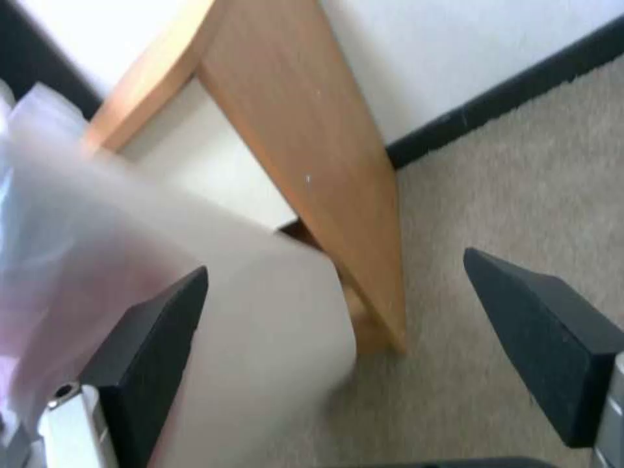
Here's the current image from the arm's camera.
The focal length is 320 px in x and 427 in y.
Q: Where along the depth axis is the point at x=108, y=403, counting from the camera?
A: 2.8 inches
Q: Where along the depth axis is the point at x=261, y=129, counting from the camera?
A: 11.6 inches
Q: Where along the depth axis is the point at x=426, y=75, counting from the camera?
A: 22.6 inches
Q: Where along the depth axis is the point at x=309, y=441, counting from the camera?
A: 20.6 inches
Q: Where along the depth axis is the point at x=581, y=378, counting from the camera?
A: 2.9 inches
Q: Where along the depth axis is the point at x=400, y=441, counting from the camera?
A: 17.6 inches
